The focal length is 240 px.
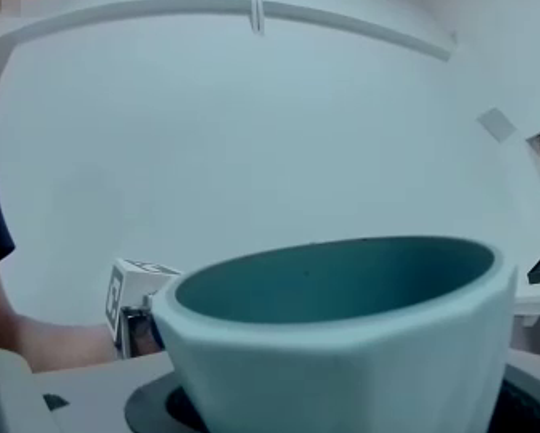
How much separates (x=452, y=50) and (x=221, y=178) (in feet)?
5.17

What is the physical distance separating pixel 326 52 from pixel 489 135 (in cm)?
107.0

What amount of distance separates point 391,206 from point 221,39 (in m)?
0.86

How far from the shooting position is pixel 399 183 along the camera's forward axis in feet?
2.54

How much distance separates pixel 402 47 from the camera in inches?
40.32

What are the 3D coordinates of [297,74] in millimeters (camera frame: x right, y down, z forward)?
(73, -517, 814)

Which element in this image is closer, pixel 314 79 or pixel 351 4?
pixel 314 79

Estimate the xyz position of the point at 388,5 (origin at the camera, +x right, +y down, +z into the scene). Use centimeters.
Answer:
(59.9, -128.3, 104.2)

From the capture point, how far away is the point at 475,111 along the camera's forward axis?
969 mm

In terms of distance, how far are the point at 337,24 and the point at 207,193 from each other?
1.00m

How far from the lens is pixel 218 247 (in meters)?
0.63

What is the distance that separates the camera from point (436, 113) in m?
0.93

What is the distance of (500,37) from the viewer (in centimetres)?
79.8

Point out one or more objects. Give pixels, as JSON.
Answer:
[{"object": "cup", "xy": [346, 382]}]

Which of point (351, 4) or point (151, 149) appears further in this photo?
point (351, 4)

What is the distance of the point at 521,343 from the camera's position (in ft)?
2.27

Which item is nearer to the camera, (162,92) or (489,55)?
(162,92)

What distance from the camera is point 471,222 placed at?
795mm
